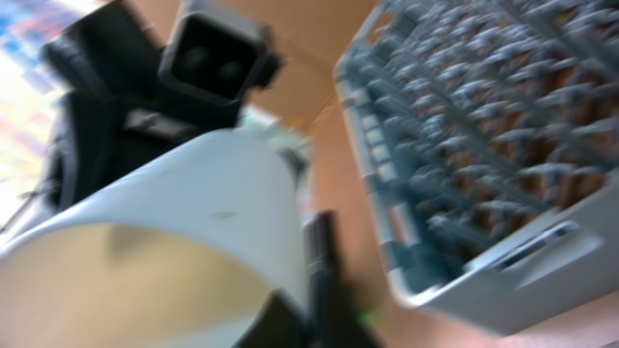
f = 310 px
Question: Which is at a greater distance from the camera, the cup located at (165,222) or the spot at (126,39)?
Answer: the spot at (126,39)

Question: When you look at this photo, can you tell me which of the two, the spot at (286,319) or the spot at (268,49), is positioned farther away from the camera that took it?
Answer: the spot at (268,49)

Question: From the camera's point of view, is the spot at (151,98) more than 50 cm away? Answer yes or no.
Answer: no

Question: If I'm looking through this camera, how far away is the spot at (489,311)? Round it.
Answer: ~24 cm

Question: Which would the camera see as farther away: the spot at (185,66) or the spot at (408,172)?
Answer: the spot at (408,172)

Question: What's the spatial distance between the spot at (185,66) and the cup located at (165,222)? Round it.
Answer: ~13 cm

